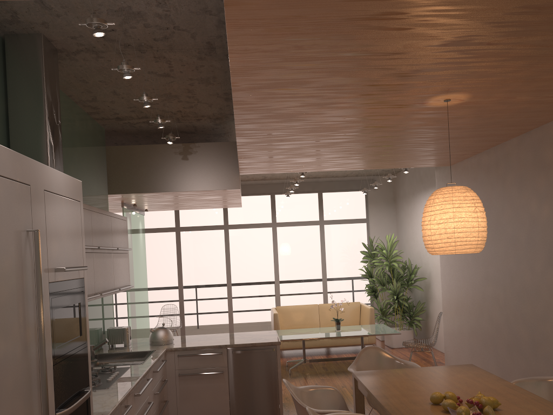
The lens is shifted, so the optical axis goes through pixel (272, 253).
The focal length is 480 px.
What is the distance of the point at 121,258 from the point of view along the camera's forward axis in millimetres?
4623

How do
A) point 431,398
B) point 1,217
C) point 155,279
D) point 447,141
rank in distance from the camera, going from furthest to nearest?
point 155,279
point 447,141
point 431,398
point 1,217

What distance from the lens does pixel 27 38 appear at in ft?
10.6

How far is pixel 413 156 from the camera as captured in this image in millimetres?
5148

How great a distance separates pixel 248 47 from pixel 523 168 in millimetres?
3194

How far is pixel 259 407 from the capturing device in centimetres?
500

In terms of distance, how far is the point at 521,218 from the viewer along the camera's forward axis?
4395mm

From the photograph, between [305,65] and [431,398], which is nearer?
[305,65]

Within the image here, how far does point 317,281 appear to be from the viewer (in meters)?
10.2

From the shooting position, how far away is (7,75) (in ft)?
10.6

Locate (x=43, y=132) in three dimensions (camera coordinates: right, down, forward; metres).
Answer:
(-1.56, -0.83, 3.24)

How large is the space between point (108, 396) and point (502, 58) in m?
3.19

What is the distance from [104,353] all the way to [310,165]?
2.97 meters

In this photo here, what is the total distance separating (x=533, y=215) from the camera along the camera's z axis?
421 centimetres

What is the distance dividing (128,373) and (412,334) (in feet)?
20.0

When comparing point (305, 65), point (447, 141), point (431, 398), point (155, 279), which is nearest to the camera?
point (305, 65)

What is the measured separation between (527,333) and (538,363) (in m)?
0.28

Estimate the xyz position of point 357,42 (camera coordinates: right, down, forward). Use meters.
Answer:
(0.40, -0.99, 2.24)

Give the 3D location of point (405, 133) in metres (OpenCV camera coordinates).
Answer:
(1.13, -1.03, 4.06)

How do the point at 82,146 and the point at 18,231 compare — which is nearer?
the point at 18,231

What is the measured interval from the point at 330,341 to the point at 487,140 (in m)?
4.75

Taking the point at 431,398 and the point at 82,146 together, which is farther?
the point at 82,146

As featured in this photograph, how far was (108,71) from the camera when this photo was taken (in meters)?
3.95
